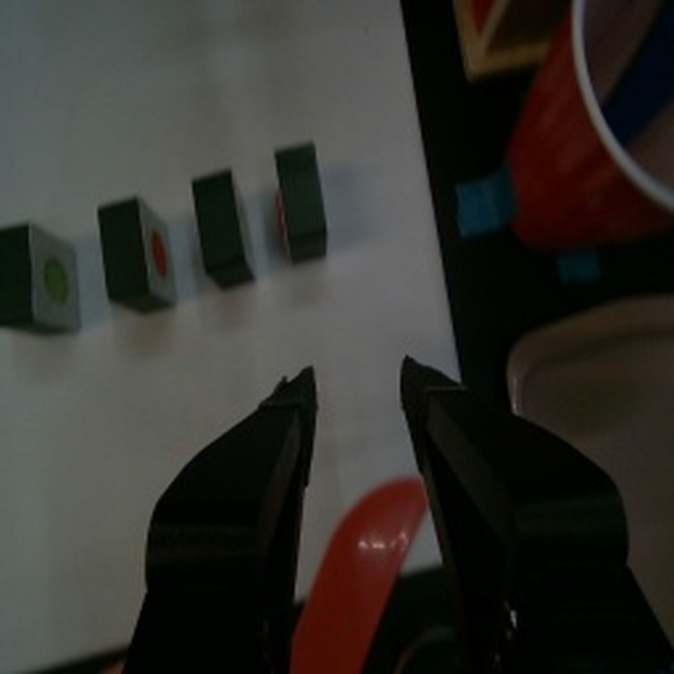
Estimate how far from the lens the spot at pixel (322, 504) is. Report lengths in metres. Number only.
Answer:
0.225
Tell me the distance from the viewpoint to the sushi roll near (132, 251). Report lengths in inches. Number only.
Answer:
7.8
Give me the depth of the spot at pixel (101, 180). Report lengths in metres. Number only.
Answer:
0.237
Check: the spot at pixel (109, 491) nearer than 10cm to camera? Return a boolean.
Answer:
false
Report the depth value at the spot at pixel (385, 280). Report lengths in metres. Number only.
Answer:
0.236
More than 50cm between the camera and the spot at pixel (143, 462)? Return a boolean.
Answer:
false
